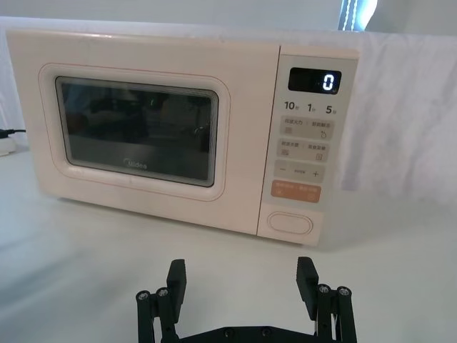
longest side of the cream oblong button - 6 centimeters
